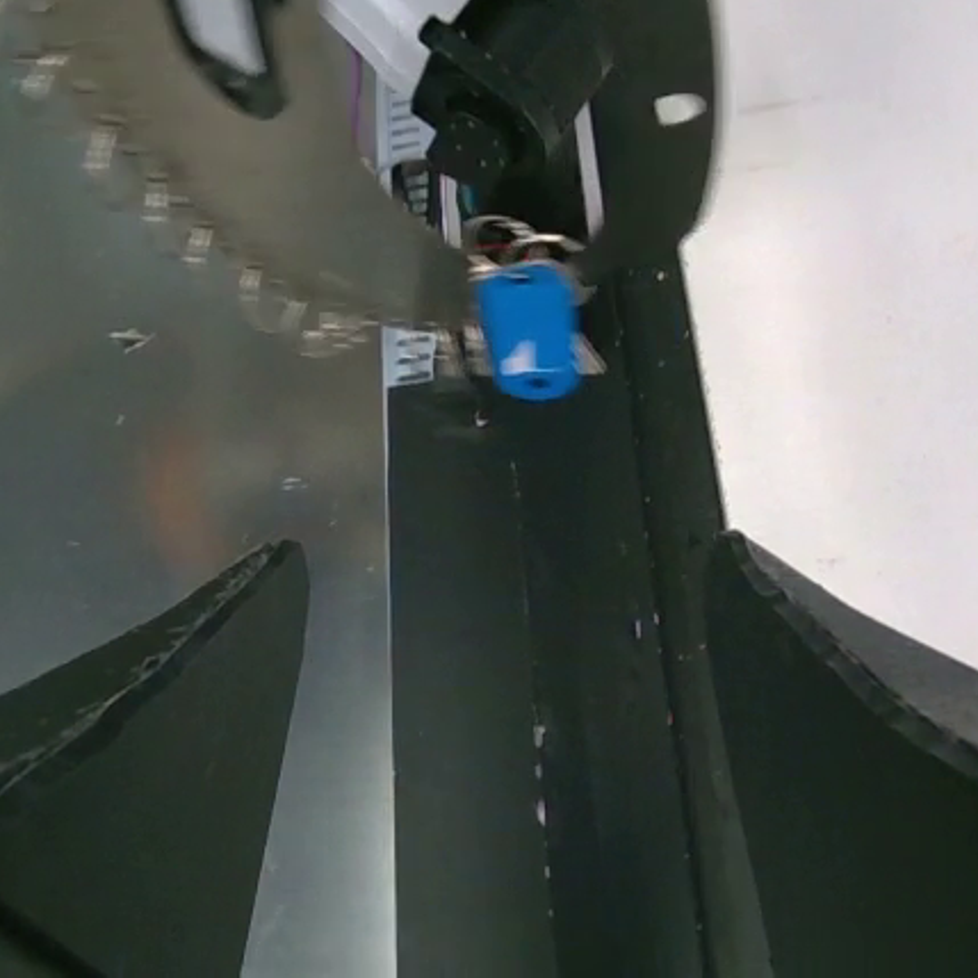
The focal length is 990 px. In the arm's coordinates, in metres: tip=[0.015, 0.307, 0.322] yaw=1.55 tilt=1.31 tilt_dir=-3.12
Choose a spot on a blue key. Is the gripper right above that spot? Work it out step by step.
Blue key: at (527, 292)
Going straight down, the gripper lands at: (636, 770)
Offset right in the picture: about 0.001 m
Offset up in the picture: about 0.062 m
Picture right, in the arm's axes = (cos(yaw), sin(yaw)) = (cos(1.55), sin(1.55)) = (0.021, 1.000)
Picture up, in the arm's axes = (-sin(yaw), cos(yaw)) = (-1.000, 0.021)
Move = offset right * picture right + offset up * picture up = 0.001 * (0.021, 1.000) + 0.062 * (-1.000, 0.021) = (-0.062, 0.002) m
Target = tip + move = (0.015, 0.307) + (-0.062, 0.002) = (-0.047, 0.309) m
Distance to move = sqrt((-0.062)^2 + 0.002^2) = 0.062 m
Lined up (within 0.02 m)? 0.062 >= 0.02, so no
